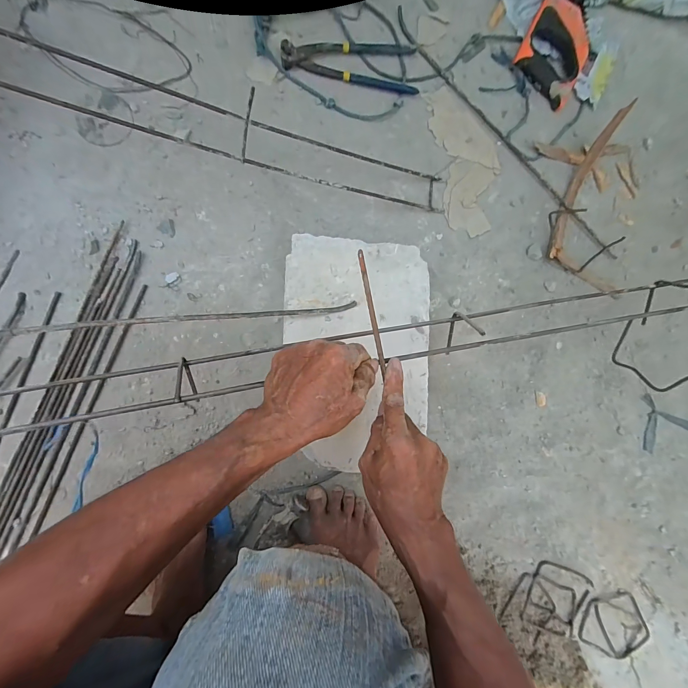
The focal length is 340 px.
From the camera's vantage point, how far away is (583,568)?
0.573 metres

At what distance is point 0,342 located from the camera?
1.511 feet

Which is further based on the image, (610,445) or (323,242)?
(610,445)

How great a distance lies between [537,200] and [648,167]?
0.234 metres

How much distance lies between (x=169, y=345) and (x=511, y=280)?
56.4 centimetres

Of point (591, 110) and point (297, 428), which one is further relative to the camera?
point (591, 110)

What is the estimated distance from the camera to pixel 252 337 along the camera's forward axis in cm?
51.5

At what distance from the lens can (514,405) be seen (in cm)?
56.4

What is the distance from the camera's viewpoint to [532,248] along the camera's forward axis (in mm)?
578

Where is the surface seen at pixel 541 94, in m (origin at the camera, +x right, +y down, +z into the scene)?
(0.346, -0.438, 0.589)

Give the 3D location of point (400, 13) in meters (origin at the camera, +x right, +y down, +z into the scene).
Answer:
(0.094, -0.553, 0.562)

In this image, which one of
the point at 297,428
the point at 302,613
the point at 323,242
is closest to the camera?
the point at 302,613

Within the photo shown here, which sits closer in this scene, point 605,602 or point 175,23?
point 175,23

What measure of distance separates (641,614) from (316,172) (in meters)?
0.927

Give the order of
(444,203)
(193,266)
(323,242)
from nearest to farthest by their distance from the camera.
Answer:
(323,242) → (193,266) → (444,203)

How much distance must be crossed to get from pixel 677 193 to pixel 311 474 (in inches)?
32.74

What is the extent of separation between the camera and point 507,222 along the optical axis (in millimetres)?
582

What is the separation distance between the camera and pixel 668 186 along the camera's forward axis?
62.3 centimetres

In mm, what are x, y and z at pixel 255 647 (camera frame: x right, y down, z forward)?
(-39, 134, 149)

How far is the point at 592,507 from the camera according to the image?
1.906 feet

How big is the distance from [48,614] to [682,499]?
88.4cm

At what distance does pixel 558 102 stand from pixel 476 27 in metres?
0.194

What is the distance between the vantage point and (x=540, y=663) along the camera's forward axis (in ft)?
1.726
